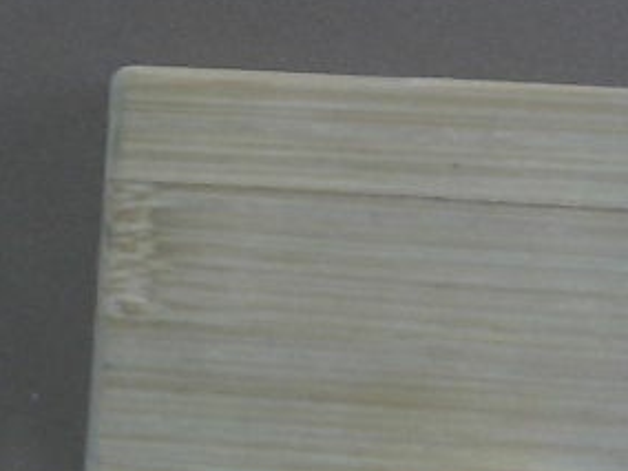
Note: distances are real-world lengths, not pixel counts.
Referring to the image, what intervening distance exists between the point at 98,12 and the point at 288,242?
0.057 m

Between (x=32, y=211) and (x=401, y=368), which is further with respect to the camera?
(x=32, y=211)

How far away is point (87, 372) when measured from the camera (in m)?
0.190

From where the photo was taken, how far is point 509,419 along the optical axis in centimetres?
16.8

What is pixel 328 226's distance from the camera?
0.554ft

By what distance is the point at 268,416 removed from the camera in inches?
6.73

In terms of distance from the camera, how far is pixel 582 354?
0.547 feet

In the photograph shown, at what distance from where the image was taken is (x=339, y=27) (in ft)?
0.601

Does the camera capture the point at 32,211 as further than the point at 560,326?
Yes

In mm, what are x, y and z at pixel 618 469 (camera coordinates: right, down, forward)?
(49, 38, 167)

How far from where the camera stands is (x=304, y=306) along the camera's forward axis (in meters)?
0.170

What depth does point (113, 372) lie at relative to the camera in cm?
17.3

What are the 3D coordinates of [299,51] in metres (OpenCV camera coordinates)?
(-0.003, -0.033, 0.184)

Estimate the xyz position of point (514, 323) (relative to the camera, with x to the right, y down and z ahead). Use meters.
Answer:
(0.033, 0.014, 0.167)

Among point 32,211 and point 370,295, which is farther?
point 32,211

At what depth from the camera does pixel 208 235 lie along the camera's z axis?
0.559 ft

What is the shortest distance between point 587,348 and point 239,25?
0.083 meters

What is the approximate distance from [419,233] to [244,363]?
0.117 feet

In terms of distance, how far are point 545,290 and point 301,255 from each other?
40mm
